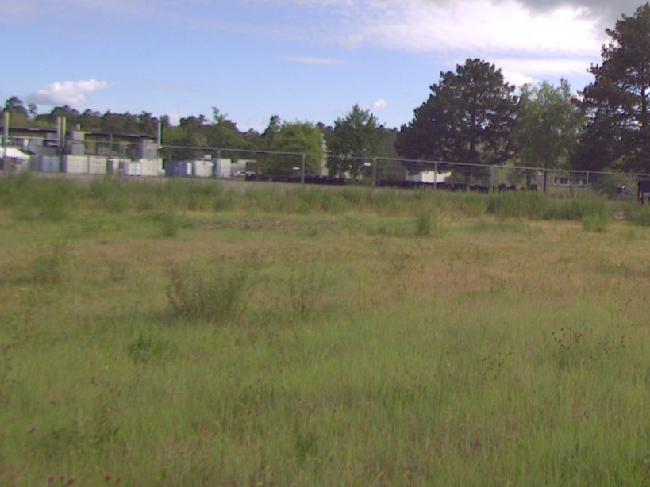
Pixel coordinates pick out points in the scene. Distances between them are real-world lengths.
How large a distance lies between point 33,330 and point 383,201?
71.3 feet

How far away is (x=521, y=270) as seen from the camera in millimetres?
11910

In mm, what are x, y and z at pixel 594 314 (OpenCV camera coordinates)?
(2707, 700, 7632)

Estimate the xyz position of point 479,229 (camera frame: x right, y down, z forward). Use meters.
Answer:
(3.84, -0.32, 19.21)

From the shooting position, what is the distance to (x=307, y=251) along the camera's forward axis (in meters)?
13.9

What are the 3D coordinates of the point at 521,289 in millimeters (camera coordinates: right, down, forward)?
(2620, 595, 10312)

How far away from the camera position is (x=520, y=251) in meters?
15.4

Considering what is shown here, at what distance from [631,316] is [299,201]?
1764 centimetres

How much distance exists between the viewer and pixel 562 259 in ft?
44.5

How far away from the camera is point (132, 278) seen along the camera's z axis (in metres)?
10.4

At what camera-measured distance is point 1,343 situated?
21.9 ft

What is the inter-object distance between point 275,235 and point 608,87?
6035cm

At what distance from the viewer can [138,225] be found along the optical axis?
689 inches

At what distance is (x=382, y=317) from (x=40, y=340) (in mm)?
2934

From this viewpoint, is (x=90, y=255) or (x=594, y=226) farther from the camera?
(x=594, y=226)

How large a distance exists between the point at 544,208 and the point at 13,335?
19965 mm

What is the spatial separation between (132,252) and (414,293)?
5163mm

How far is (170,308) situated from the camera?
7.85m

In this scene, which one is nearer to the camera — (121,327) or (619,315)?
(121,327)

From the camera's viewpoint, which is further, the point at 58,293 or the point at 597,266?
the point at 597,266

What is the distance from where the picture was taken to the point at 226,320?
764cm

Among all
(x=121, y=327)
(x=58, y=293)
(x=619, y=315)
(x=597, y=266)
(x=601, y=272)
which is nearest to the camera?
(x=121, y=327)

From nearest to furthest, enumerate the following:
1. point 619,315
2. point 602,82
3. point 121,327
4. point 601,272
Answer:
1. point 121,327
2. point 619,315
3. point 601,272
4. point 602,82
